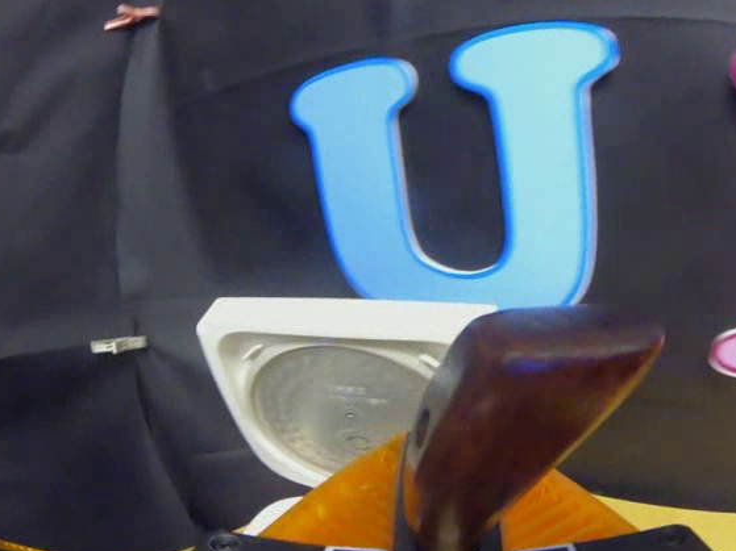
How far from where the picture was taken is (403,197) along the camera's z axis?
398 millimetres

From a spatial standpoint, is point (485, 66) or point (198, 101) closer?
point (485, 66)

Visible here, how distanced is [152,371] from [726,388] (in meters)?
0.896

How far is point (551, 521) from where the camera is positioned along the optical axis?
79mm

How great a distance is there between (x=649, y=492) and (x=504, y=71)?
21.99 inches

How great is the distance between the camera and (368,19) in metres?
0.338

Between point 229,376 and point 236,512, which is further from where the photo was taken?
point 236,512

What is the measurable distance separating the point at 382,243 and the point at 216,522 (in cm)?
88.5

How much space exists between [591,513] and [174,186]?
2.343ft

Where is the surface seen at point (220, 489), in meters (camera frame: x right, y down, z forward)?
(-0.330, 0.514, 0.756)

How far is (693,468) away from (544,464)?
1.565 ft

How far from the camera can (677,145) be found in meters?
0.227

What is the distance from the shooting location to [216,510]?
784 mm

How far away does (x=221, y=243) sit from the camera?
0.618 meters

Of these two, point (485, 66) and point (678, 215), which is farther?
point (485, 66)

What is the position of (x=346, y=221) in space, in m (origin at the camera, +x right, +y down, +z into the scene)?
(-0.023, -0.066, 0.453)

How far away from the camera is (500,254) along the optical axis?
35.7cm

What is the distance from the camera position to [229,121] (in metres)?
0.503

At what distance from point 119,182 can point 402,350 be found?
72.2cm

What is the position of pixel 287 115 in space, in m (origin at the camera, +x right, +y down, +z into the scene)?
(-0.096, -0.202, 0.440)

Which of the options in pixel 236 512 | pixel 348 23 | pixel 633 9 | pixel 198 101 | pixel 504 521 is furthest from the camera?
pixel 236 512

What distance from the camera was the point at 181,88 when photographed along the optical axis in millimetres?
564

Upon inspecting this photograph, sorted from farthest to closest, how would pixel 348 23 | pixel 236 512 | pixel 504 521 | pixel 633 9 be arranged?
pixel 236 512
pixel 348 23
pixel 633 9
pixel 504 521
